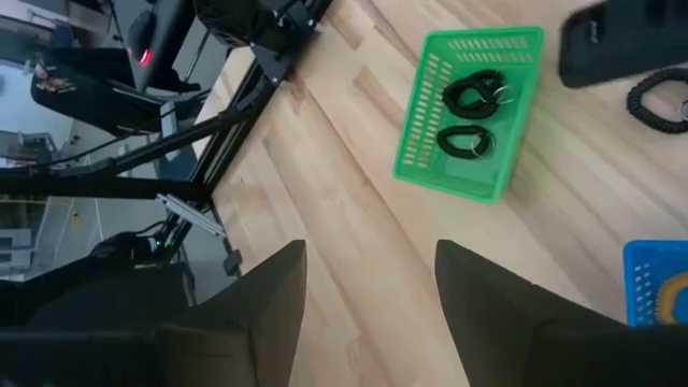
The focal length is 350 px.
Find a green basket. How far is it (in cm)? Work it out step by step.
Position in the image: (467, 52)
Edges: (413, 89), (526, 119)
Apparent size = sqrt((526 - 413)**2 + (119 - 89)**2) = 117 px
Physical size ~ 11.5 cm
Depth = focal length * physical size / apparent size = 350 * 11.5 / 117 = 34.4 cm
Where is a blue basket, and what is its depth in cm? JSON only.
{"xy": [656, 258], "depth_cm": 26.1}
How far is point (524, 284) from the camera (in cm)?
7.5
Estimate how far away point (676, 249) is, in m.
0.229
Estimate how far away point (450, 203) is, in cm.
38.7
